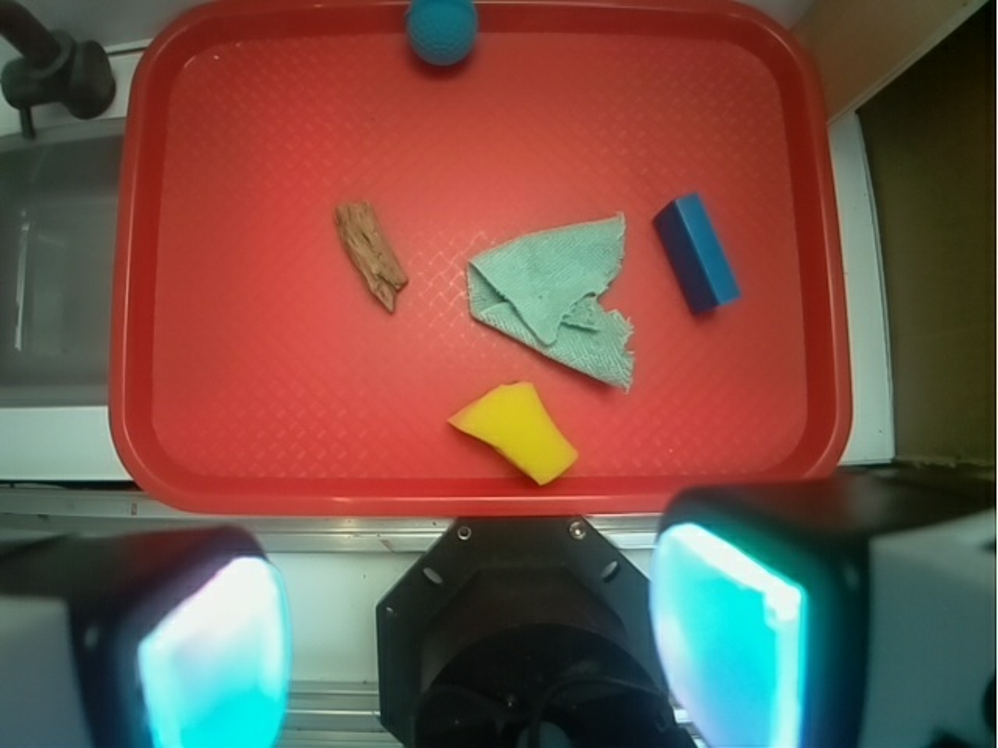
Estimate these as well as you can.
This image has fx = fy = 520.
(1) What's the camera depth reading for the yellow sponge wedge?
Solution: around 26.7 centimetres
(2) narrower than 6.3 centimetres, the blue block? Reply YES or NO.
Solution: YES
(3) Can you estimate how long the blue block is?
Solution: around 6.1 centimetres
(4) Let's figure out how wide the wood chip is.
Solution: around 2.2 centimetres
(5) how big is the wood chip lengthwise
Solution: around 6.3 centimetres
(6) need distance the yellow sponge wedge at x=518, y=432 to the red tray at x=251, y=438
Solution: around 14.8 centimetres
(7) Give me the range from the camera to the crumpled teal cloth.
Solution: around 27.9 centimetres
